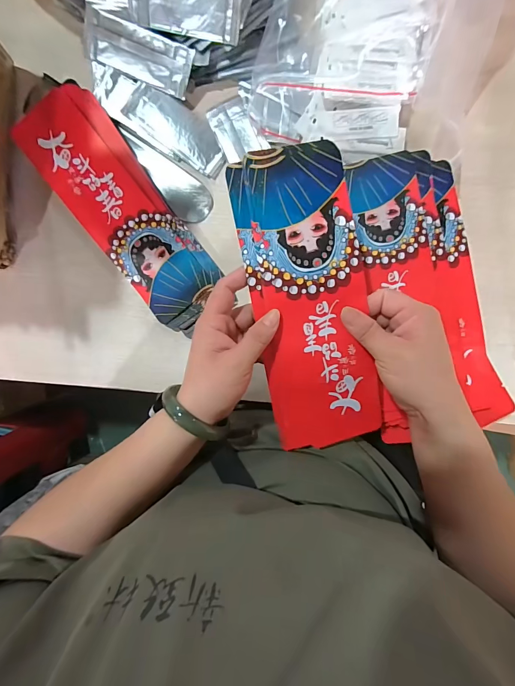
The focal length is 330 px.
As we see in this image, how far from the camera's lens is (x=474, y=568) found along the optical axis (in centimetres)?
27.9

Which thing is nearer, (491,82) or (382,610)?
(382,610)

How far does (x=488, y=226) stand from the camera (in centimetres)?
39.7

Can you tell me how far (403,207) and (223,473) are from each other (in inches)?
13.21

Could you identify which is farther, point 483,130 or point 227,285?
point 483,130

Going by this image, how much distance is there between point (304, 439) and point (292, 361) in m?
0.090

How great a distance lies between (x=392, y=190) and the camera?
358 millimetres

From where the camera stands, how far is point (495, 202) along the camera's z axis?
1.307 ft

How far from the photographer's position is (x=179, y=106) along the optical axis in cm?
38.6

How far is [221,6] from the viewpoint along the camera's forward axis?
346mm

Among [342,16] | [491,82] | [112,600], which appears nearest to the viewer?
[112,600]

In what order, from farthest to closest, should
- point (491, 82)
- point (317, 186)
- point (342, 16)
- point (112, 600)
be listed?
point (491, 82), point (342, 16), point (317, 186), point (112, 600)

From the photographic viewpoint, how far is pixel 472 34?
1.133ft

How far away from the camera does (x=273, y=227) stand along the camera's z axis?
282mm

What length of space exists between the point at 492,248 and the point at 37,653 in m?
0.542

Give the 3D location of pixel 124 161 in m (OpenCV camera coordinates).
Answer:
(-0.150, -0.206, 0.372)

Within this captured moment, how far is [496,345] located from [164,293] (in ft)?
1.344

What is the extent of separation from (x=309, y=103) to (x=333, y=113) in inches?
1.48

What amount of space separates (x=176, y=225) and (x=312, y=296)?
0.630ft

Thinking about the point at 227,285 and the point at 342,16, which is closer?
the point at 227,285

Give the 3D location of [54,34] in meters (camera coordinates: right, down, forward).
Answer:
(-0.266, -0.405, 0.431)

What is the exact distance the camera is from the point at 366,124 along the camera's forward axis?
0.370 metres

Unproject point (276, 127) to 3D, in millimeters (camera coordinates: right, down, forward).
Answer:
(22, -256, 390)
